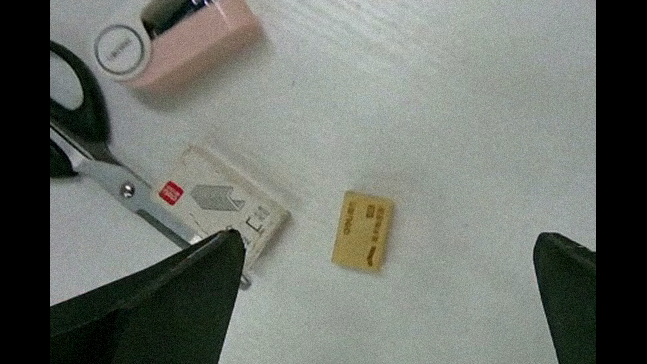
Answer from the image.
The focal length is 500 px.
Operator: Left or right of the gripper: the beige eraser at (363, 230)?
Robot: Left.
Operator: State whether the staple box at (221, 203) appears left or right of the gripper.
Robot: Left.
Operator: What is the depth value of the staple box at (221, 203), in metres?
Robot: 0.22 metres.
